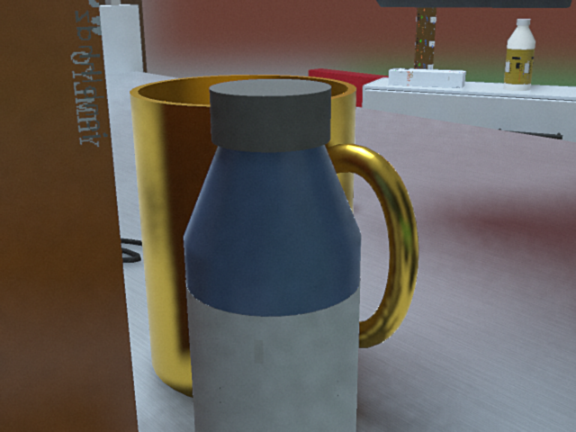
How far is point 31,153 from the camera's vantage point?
0.527ft

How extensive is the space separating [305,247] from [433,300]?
196 millimetres

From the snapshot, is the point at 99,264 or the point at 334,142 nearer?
the point at 99,264

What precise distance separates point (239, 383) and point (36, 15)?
99 millimetres

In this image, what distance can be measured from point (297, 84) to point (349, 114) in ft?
0.251

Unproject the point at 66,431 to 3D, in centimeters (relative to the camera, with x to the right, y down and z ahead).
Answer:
(-6.1, 5.9, 18.6)

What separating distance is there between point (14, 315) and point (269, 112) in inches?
3.27

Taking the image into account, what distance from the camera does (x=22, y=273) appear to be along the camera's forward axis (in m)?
0.168

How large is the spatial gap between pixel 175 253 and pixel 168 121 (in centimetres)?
4.8

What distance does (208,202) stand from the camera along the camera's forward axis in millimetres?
165

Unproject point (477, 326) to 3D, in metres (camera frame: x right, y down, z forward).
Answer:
(0.088, 0.051, 0.312)

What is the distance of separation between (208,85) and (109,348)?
14.5cm

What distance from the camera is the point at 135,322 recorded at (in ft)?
1.043

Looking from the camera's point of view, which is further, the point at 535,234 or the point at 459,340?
the point at 535,234

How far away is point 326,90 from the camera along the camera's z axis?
0.160m

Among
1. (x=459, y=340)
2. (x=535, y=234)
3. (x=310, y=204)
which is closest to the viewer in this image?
(x=310, y=204)

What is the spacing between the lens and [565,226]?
1.447 ft

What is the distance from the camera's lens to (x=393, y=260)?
0.224m

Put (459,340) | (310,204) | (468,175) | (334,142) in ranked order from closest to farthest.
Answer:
(310,204)
(334,142)
(459,340)
(468,175)

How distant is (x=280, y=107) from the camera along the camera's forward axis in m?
0.153

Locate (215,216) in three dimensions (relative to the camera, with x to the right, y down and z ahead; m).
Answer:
(-0.017, 0.000, 0.162)

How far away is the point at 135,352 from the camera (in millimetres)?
292
